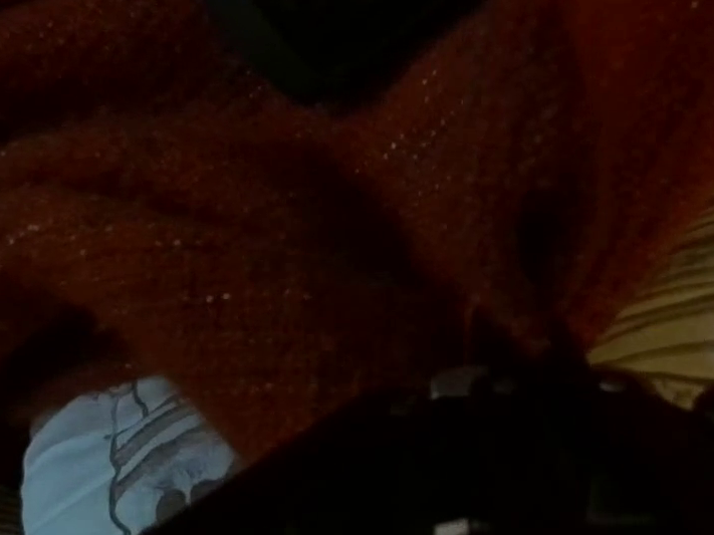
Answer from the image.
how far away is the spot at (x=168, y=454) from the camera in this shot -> 9.0 in.
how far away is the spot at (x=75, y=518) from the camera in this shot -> 9.2 in.
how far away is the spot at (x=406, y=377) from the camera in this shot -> 7.1 in.
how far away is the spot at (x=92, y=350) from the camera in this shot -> 10.3 in.
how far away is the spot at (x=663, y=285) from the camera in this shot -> 7.8 in.
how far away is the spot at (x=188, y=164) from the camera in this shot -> 8.2 in.
